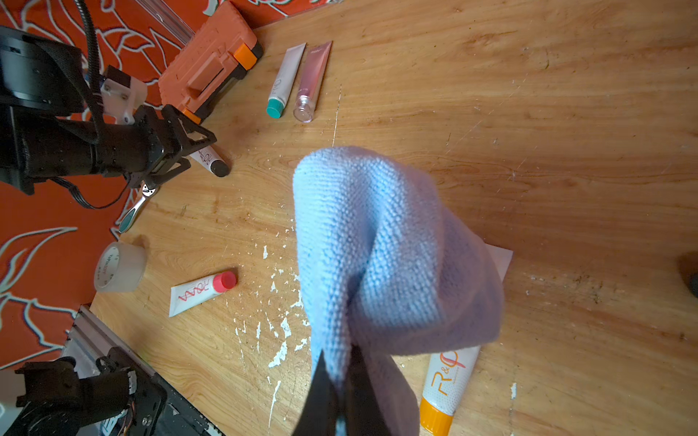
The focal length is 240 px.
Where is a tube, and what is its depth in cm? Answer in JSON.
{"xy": [282, 87], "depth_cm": 45.4}
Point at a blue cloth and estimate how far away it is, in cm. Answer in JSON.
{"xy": [384, 235], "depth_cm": 8.1}
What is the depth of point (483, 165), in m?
0.283
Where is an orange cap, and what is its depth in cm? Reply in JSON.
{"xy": [434, 420], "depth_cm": 21.3}
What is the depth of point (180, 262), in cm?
47.3
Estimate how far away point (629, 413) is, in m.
0.186
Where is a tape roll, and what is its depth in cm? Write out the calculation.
Location: (120, 270)
Endpoints: (97, 264), (142, 274)
Apparent span = √((142 - 97)² + (274 - 264)²) = 46 px
Real span ≈ 10.1 cm
Depth = focal length × real span / apparent span = 240 × 10.1 / 46 = 52.7 cm
